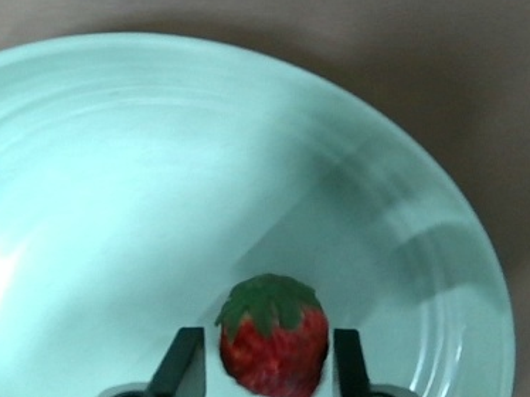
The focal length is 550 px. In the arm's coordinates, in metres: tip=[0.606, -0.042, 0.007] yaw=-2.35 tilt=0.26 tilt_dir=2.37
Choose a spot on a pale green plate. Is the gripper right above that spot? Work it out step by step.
Pale green plate: at (126, 176)
Where the gripper would land: (267, 359)
Offset right in the picture ~ -0.039 m
Offset up in the picture ~ 0.055 m
Picture right, in the arm's axes = (cos(yaw), sin(yaw)) = (cos(-2.35), sin(-2.35)) = (-0.703, -0.711)
Picture up, in the arm's axes = (-sin(yaw), cos(yaw)) = (0.711, -0.703)
Move = offset right * picture right + offset up * picture up = -0.039 * (-0.703, -0.711) + 0.055 * (0.711, -0.703) = (0.067, -0.011) m
Goal = tip + move = (0.606, -0.042) + (0.067, -0.011) = (0.673, -0.053) m
Distance to move = sqrt(0.067**2 + (-0.011)**2) = 0.068 m
Lined up (within 0.02 m)? 0.068 >= 0.02, so no
